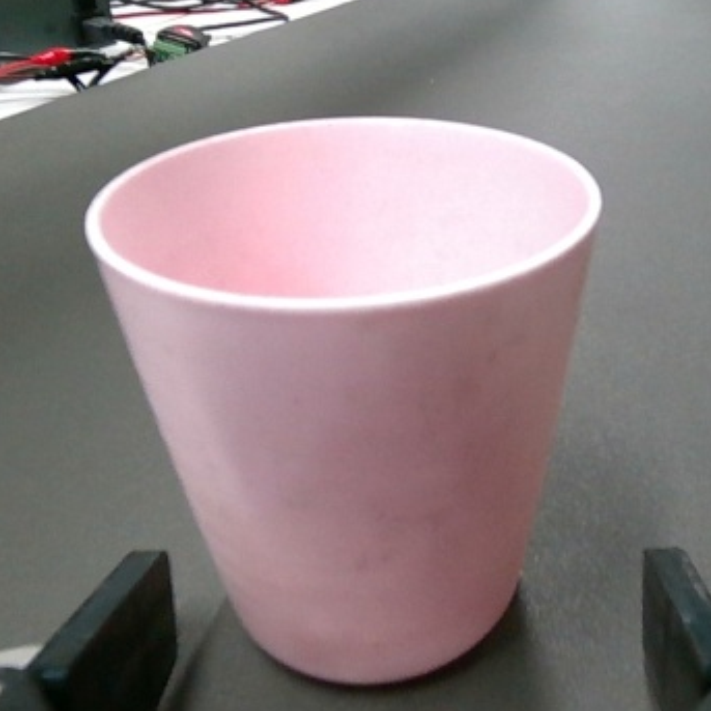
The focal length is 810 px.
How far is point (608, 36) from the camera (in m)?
0.688
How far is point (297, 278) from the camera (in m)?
0.155
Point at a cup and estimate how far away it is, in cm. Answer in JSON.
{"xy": [372, 442], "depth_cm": 10.1}
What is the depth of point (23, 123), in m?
0.447
